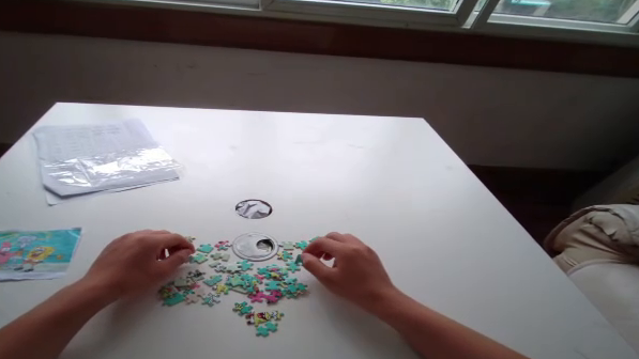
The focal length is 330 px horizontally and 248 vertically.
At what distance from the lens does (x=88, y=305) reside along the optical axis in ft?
0.89

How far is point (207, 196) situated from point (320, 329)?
13.26 inches

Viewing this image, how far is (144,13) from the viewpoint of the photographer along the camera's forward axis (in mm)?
1275

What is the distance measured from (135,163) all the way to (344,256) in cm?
45.9

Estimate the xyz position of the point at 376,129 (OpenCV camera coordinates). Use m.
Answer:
(0.129, -0.149, 0.879)

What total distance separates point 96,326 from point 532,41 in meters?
1.89

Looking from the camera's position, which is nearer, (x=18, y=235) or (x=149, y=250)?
(x=149, y=250)

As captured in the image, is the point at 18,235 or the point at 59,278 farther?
the point at 18,235

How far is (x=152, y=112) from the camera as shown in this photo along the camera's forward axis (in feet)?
2.64

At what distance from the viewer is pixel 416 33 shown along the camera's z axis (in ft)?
4.86

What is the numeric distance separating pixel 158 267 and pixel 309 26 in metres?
1.36

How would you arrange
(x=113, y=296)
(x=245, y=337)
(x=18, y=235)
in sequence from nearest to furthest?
(x=113, y=296)
(x=245, y=337)
(x=18, y=235)

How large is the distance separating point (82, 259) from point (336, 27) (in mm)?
1382

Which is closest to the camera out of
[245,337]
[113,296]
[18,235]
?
[113,296]

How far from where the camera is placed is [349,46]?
1.49 m

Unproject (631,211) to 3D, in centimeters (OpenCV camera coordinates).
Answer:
(99.6, 15.9, 124.1)

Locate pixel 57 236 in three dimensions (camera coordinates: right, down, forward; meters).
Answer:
(-0.377, 0.104, 0.420)

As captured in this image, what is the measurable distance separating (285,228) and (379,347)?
25.3cm

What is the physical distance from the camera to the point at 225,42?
4.603 ft

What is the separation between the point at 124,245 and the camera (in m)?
0.33

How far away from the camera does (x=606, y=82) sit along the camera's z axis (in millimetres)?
1810

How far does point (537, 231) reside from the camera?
195.9 cm
